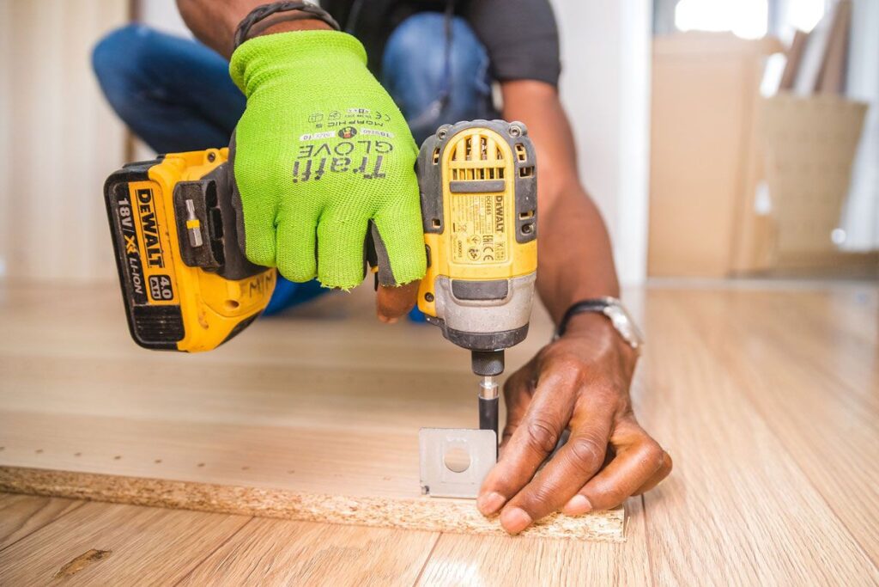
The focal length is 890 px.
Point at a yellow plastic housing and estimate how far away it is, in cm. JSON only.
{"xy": [476, 217], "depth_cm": 44.4}
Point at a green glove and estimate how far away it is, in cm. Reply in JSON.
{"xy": [324, 162], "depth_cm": 44.6}
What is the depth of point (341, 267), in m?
0.462
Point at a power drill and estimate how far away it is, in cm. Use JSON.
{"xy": [233, 290], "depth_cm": 52.2}
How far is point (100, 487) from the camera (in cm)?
51.4
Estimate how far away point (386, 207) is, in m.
0.451
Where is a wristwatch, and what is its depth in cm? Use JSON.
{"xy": [611, 314], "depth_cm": 59.5}
